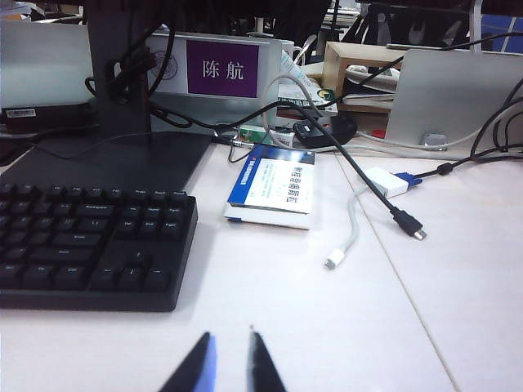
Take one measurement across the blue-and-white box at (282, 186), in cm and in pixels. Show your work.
Physical size ≈ 9.7 cm
Endpoints: (236, 181), (313, 190)
Size in pixels = sqrt((313 - 236)^2 + (190 - 181)^2) = 78 px
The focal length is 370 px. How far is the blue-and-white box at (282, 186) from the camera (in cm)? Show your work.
Depth = focal length * physical size / size in pixels = 370 * 9.7 / 78 = 46.0 cm
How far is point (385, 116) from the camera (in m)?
0.651
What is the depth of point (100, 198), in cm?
34.4
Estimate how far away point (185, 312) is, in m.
0.299
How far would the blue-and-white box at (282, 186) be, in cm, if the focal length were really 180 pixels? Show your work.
Depth = focal length * physical size / size in pixels = 180 * 9.7 / 78 = 22.4 cm
